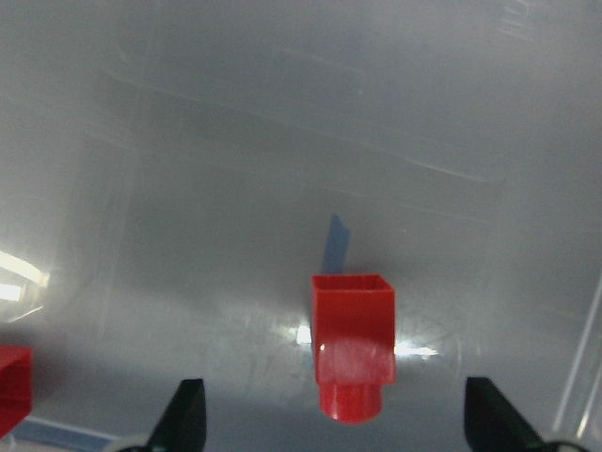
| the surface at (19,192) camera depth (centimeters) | 19.4 |
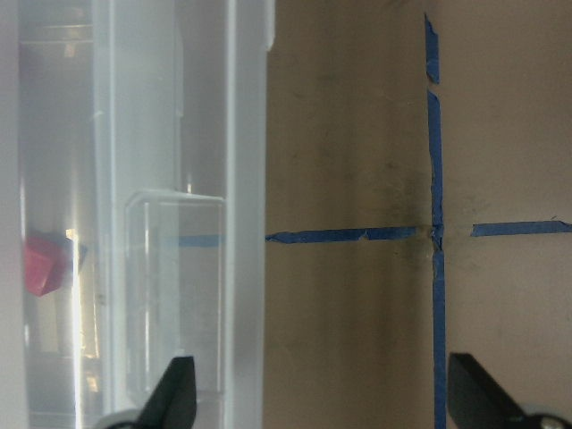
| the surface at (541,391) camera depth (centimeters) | 34.4 |
